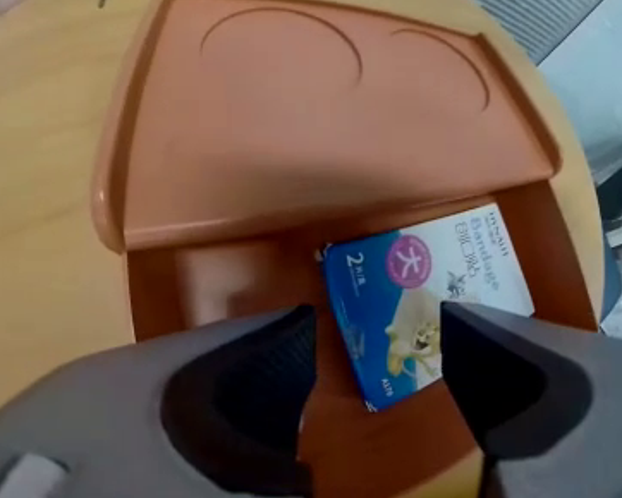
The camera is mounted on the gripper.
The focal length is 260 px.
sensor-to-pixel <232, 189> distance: 4 inches
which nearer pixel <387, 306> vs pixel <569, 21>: pixel <387, 306>
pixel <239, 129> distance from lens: 4 inches
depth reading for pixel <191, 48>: 4 inches
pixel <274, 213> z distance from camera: 4 inches
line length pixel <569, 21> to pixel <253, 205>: 44 inches
